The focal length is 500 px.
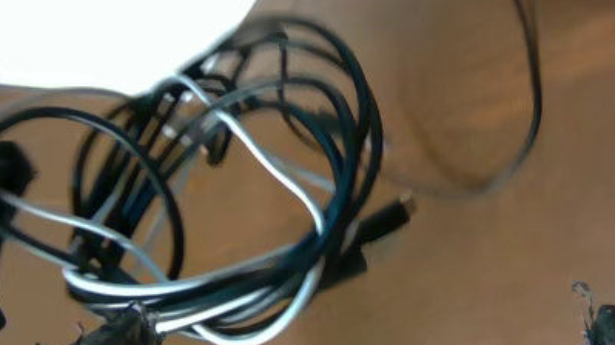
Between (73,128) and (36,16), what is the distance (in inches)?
10.30

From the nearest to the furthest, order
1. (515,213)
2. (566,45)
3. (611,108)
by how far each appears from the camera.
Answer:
1. (611,108)
2. (566,45)
3. (515,213)

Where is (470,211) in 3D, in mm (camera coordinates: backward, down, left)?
(-365, 29, -123)

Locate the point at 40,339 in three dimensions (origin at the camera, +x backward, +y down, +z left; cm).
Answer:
(-89.2, 28.4, 44.9)

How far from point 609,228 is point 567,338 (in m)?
0.074

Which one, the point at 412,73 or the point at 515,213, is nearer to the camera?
the point at 515,213

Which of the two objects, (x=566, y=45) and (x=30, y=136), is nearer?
(x=566, y=45)

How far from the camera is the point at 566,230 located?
292 millimetres

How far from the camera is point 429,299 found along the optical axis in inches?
15.94

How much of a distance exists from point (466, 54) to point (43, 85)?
0.893 meters

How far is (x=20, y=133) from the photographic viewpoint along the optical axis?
969mm

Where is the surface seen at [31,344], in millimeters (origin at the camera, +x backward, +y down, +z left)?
(-886, 289, 460)

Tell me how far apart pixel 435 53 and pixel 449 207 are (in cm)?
12.8

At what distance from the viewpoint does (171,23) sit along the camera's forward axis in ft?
2.729

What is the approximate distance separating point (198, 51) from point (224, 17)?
12.2 centimetres

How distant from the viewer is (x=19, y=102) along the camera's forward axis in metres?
0.978

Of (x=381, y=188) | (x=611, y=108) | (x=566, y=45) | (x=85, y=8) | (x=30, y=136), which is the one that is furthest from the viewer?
(x=30, y=136)

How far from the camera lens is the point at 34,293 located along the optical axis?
90.9cm

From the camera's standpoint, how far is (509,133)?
33.3 cm

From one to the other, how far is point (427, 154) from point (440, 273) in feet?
0.320

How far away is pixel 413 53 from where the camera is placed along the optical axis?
1.410ft

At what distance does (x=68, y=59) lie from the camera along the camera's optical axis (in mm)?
922

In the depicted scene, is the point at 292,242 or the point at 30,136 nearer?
the point at 292,242
